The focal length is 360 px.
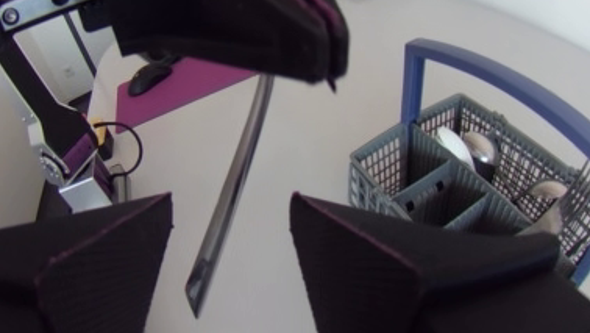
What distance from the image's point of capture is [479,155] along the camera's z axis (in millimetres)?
302

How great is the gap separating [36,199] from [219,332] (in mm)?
2007

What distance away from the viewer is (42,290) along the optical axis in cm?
4.3

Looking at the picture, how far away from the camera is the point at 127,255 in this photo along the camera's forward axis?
8.0 cm

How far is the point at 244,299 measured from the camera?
1.187 ft

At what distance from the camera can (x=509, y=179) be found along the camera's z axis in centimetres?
30.7

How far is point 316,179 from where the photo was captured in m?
0.473

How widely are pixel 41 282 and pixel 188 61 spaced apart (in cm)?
87.3

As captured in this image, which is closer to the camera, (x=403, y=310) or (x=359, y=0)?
(x=403, y=310)

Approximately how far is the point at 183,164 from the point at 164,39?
1.539 feet

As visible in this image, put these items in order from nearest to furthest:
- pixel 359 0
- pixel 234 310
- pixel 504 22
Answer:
pixel 234 310, pixel 504 22, pixel 359 0

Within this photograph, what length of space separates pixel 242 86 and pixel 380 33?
328 millimetres

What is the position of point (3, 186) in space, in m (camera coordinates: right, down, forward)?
(-1.525, 0.179, 1.430)

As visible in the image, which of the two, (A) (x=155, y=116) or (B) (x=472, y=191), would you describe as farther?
(A) (x=155, y=116)

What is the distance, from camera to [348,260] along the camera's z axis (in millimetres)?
86

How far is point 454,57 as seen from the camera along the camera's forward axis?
0.749ft

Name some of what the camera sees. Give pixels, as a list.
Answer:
- fork handle [236, 172]
- basket [500, 183]
- blue hoop handle [528, 91]

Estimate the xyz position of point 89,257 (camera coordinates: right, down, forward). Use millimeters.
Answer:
(-39, 19, 60)
